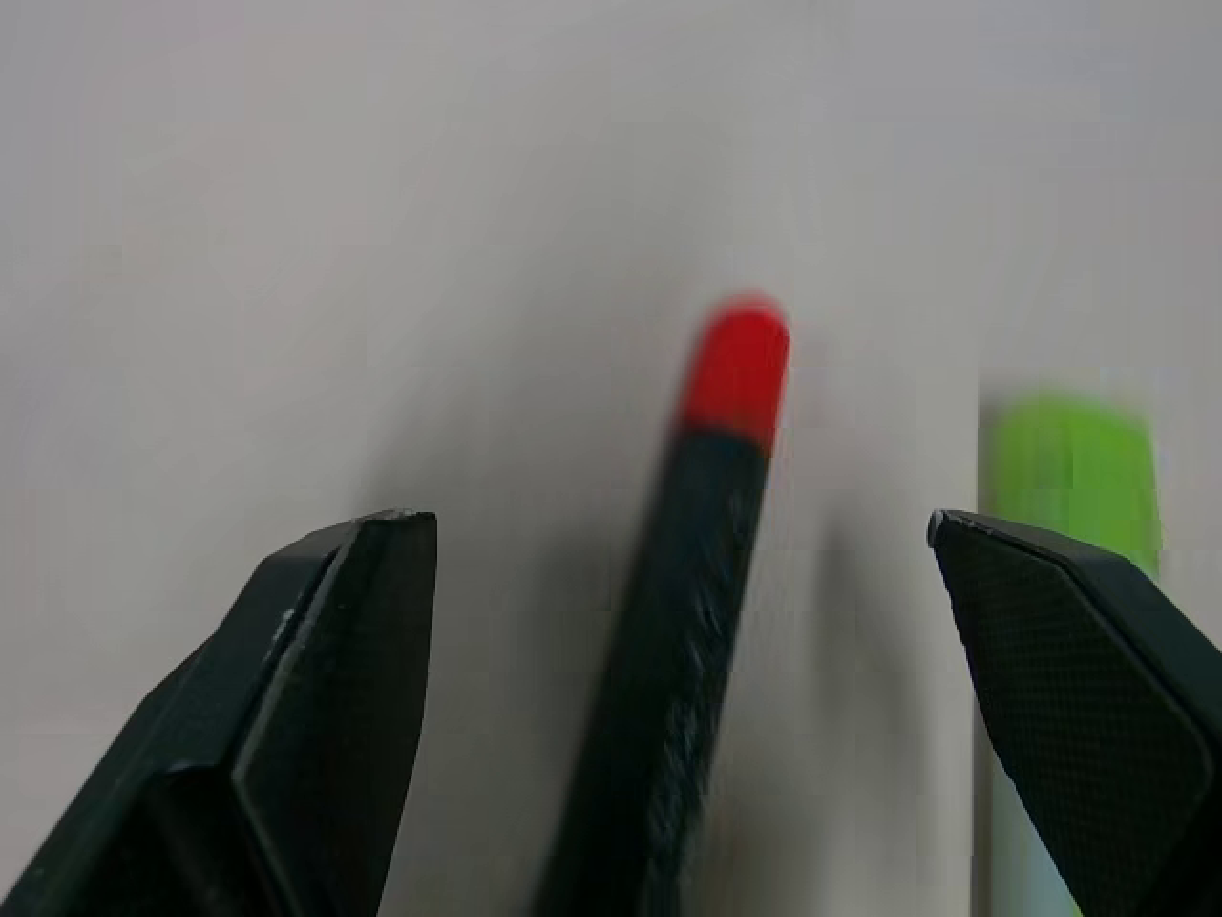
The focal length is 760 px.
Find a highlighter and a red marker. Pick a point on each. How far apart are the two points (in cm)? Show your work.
Highlighter: pixel (1070, 499), depth ≈ 12.4 cm
Red marker: pixel (688, 631), depth ≈ 10.3 cm
Offset across the image ≈ 6.8 cm
Depth offset = 12.4 - 10.3 = 2.1 cm
Total distance = √(offset across the image² + depth offset²) = √(6.8² + 2.1²) = 7.1 cm
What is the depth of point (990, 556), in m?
0.087
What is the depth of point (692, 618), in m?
0.104
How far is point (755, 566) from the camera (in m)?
0.121
